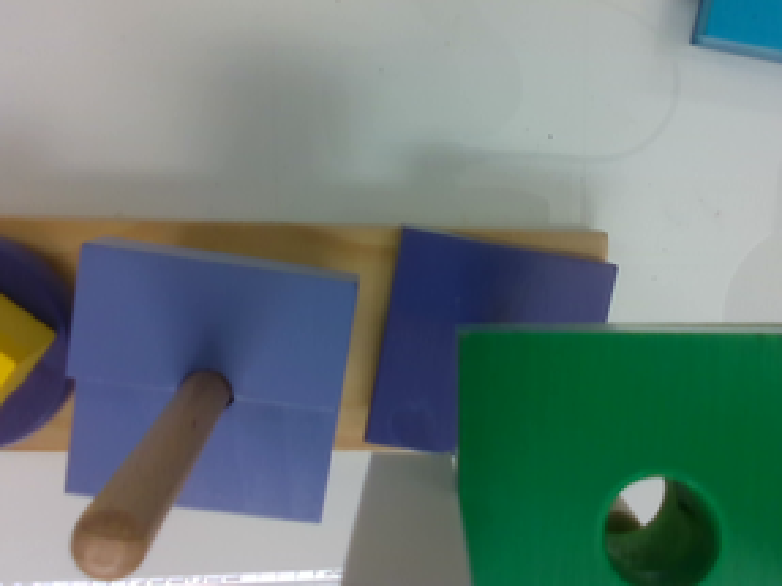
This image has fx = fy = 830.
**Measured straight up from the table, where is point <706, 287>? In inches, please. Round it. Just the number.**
0

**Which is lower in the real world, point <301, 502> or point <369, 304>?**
point <369, 304>

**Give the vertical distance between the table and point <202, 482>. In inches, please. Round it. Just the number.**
3

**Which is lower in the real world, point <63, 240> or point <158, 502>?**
point <63, 240>

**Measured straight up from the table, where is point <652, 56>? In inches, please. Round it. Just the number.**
0

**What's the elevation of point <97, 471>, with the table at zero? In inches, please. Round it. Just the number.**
3

